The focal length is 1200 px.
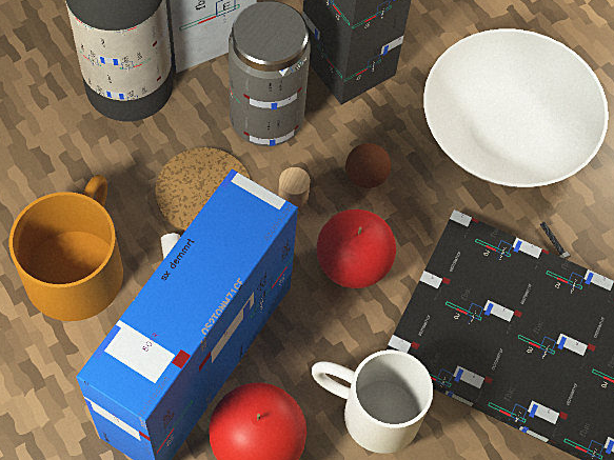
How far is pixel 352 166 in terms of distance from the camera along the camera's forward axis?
1.129 metres

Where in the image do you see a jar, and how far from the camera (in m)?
[268,73], 1.053 m

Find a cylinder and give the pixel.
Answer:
(294, 186)

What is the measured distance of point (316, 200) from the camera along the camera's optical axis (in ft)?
3.769

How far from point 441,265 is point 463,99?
186 millimetres

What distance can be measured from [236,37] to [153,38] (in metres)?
0.081

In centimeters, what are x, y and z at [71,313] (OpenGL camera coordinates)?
(-21.1, -7.4, -106.6)

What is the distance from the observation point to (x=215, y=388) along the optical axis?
1.043 meters

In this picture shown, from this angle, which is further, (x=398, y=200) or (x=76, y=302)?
(x=398, y=200)

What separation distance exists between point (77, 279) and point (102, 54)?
207mm

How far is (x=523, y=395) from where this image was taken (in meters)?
1.063

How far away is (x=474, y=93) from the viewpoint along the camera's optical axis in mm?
1202

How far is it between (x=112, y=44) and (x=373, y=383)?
0.379m

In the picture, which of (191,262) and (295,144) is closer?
(191,262)

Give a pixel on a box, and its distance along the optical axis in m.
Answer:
(192,322), 0.910 m

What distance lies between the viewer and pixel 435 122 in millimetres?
1158

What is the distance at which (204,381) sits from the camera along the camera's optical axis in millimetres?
988

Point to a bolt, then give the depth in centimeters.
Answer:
(555, 241), 113.5 centimeters

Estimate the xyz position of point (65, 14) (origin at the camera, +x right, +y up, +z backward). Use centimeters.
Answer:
(-24.8, 22.2, -122.7)

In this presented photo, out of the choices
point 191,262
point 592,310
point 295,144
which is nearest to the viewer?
point 191,262

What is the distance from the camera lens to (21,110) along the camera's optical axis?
1176mm
